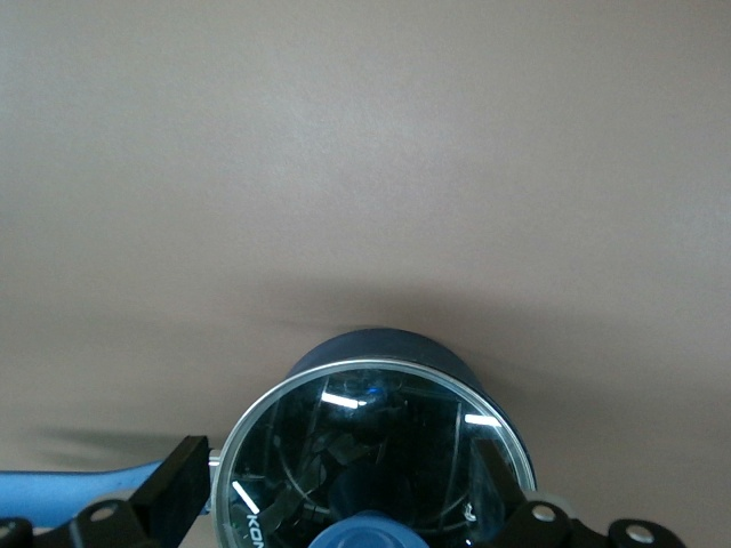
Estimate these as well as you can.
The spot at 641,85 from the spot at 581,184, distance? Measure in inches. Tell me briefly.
Best guess: 3 inches.
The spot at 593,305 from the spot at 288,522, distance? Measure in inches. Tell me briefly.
Best guess: 9 inches.
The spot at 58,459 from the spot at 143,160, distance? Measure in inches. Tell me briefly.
Best guess: 9 inches.
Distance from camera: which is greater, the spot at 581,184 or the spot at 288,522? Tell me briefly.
the spot at 581,184
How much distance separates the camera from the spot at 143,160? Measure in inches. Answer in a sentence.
It's 12 inches away.
